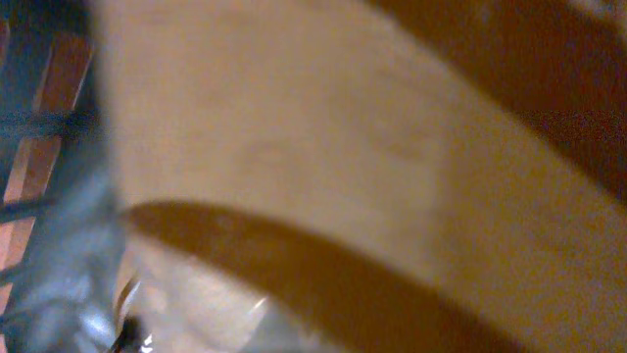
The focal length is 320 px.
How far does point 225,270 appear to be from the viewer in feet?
0.43

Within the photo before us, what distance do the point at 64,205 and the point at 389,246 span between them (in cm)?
13.3

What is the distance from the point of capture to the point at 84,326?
0.496 ft

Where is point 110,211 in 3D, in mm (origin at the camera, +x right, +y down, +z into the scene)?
(-89, 15, 137)

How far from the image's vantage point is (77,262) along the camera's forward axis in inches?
5.59

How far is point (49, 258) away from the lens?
0.14 m

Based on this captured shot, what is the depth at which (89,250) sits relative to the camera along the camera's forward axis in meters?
0.14

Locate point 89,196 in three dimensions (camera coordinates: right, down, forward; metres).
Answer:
(-0.095, 0.008, 0.133)

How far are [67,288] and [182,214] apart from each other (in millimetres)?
70

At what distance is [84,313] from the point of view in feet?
0.49

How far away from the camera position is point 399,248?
0.12m

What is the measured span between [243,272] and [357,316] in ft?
0.16

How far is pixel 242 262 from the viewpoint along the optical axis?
0.428 ft

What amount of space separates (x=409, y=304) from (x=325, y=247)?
0.04 meters

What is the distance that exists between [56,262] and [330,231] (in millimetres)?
122

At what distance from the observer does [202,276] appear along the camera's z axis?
0.441 ft

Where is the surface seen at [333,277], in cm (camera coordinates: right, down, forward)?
(0.7, 3.9, 12.4)
